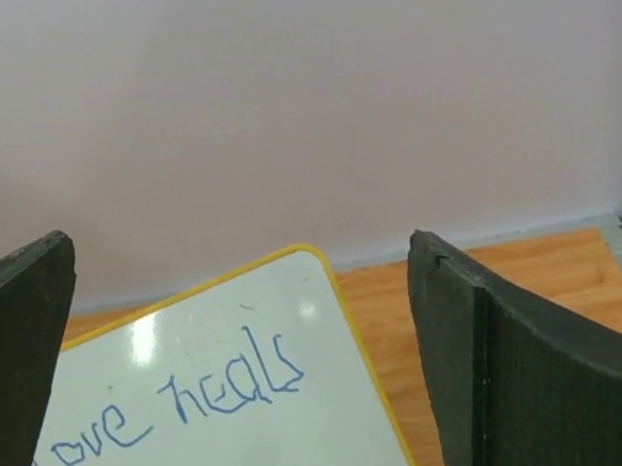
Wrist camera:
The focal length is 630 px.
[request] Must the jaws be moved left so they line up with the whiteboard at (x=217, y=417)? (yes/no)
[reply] Yes.
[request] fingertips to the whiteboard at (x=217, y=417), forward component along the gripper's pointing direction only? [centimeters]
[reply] 9.6
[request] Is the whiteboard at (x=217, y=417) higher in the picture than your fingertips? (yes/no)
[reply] No.
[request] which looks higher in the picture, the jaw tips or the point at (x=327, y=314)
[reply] The jaw tips.
